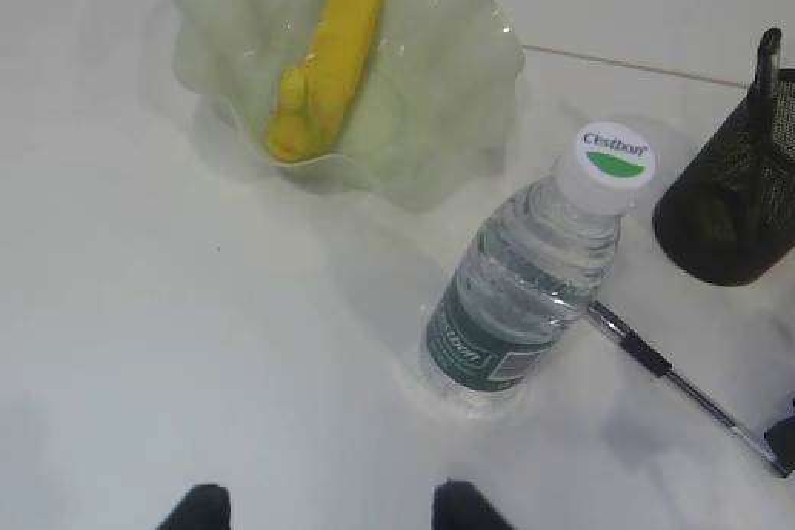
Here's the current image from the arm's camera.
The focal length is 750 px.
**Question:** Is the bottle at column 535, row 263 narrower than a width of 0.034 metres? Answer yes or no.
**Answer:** No.

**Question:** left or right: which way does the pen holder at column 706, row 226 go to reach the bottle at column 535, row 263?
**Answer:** Left.

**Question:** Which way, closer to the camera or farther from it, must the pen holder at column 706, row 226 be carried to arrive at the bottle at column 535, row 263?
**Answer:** Closer.

